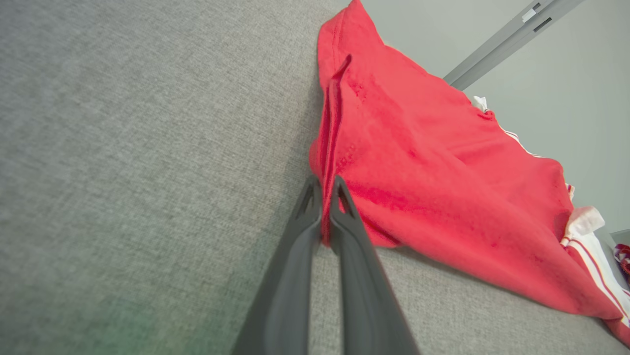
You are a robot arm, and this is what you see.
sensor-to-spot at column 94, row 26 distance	4.2 inches
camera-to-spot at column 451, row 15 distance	19.8 inches
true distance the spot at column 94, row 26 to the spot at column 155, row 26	1.0 inches
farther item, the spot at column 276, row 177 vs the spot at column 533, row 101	The spot at column 533, row 101
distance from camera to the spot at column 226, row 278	3.4 inches
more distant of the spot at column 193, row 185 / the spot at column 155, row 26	The spot at column 155, row 26
